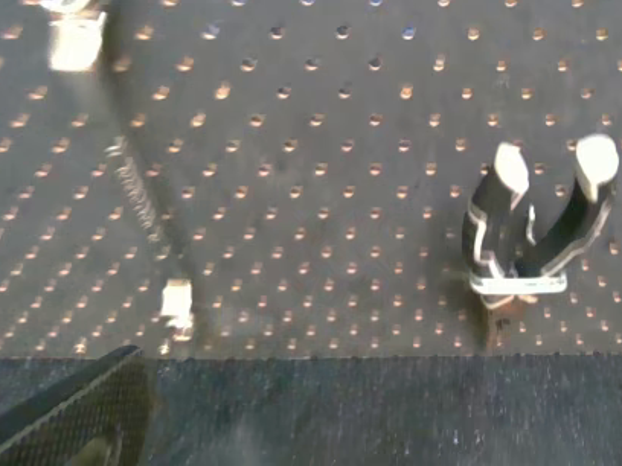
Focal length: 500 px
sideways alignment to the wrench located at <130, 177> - Left by 12.2 centimeters.
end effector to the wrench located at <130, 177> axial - 12.7 centimeters.
